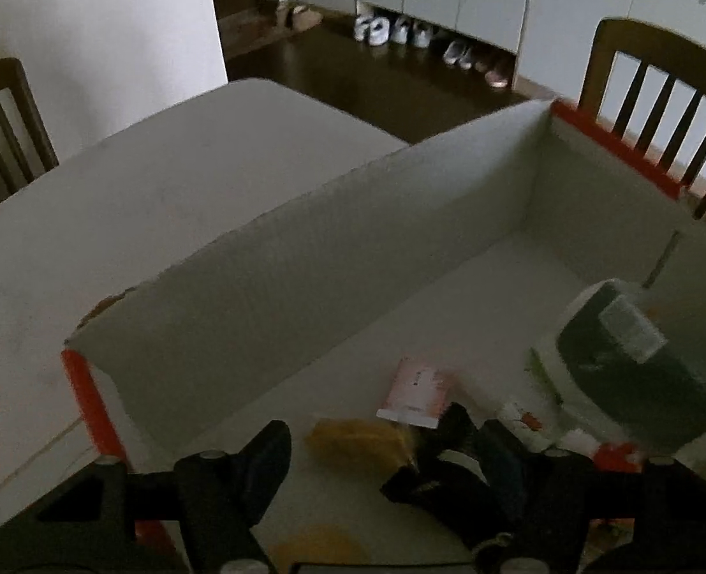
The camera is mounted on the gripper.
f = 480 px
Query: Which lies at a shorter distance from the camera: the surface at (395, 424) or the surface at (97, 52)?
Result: The surface at (395, 424)
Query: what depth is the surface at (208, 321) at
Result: 19.2 centimetres
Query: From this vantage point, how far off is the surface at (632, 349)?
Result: 19.1 centimetres
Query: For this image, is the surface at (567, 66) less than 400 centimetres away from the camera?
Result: Yes
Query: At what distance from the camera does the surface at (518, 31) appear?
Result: 165.4 centimetres
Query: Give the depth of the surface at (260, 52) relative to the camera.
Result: 224.2 centimetres
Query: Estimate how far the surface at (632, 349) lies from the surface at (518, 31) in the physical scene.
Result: 188.7 centimetres
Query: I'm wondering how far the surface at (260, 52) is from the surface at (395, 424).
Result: 245.5 centimetres
